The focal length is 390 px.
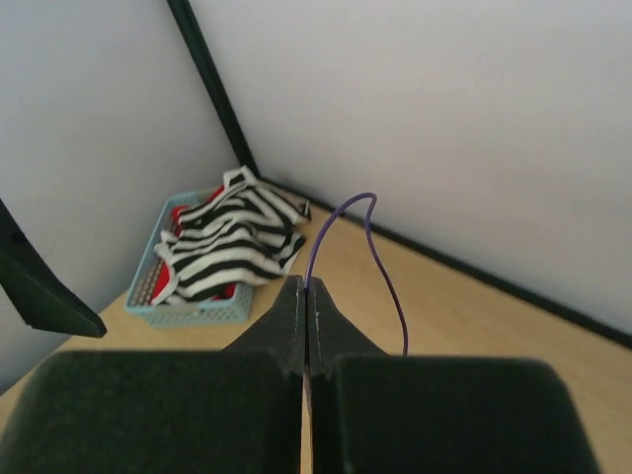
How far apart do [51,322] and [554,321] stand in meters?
0.605

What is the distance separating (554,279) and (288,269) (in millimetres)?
446

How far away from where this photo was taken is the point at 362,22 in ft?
1.609

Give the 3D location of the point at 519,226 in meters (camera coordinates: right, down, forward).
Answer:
(0.289, -0.018, 0.552)

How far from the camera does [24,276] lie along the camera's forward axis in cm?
23.0

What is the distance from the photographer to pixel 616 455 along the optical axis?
443mm

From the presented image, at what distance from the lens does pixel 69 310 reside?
232 millimetres

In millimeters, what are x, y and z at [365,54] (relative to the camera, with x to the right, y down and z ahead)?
(65, -251, 524)

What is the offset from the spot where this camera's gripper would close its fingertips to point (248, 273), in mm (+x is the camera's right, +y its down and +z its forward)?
(-114, 39, 514)

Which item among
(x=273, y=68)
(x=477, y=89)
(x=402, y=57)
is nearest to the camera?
(x=477, y=89)

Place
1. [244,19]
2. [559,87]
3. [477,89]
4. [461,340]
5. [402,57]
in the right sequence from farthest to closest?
1. [244,19]
2. [461,340]
3. [402,57]
4. [477,89]
5. [559,87]

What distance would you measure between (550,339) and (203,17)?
2.596 feet

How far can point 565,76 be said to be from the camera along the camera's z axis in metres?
0.379

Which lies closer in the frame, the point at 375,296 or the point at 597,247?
the point at 597,247

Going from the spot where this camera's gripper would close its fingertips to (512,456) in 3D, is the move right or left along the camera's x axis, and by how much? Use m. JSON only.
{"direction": "right", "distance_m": 0.020}

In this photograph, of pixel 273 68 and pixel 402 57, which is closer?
pixel 402 57

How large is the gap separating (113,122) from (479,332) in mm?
735

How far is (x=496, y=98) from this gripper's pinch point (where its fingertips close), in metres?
0.404

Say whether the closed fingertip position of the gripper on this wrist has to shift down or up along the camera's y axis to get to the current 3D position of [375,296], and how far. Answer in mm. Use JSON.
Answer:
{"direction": "down", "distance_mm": 80}

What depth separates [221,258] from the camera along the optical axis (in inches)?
26.00

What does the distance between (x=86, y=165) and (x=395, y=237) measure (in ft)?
1.972

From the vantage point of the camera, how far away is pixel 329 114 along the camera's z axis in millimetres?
662

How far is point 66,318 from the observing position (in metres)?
0.235

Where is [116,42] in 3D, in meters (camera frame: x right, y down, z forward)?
(-0.356, -0.346, 0.675)

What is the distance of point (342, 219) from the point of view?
81.1 cm

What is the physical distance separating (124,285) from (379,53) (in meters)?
0.719
